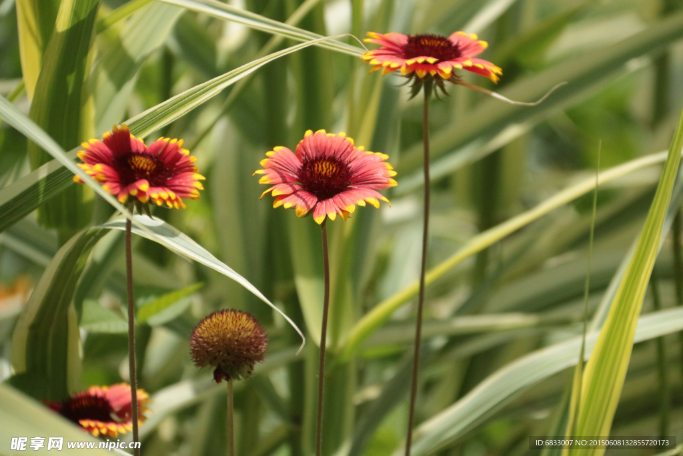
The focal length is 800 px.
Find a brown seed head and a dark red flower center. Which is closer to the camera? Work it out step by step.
Brown seed head: pixel (228, 344), depth ~ 30.4 cm
Dark red flower center: pixel (430, 47), depth ~ 35.4 cm
Depths: 30.4 < 35.4
Answer: brown seed head
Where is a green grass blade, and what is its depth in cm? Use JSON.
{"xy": [483, 244], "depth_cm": 43.8}
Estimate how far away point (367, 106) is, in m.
0.461
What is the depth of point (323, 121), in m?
0.480
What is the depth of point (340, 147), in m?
0.323
